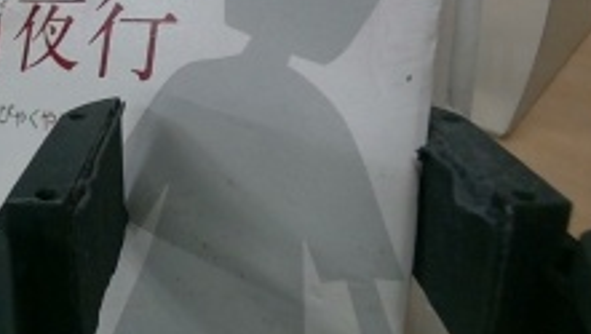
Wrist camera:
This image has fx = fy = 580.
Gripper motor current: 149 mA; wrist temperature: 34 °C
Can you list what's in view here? I can see what looks like a book with a grey silhouette and red characters on its cover, two dark gripper fingers, a pale object behind it and a light brown surface.
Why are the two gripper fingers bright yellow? They aren't yellow; the gripper fingers are dark, close to black.
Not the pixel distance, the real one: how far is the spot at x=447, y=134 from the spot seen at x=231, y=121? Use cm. ~3.3 centimeters
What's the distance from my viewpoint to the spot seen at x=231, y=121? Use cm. ~9.3 centimeters
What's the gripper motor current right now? The gripper motor current is 149 mA.
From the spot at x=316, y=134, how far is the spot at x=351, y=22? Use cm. ~1.8 centimeters
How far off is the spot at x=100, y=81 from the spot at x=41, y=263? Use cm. ~4.6 centimeters
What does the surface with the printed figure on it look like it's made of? Paper or thin card
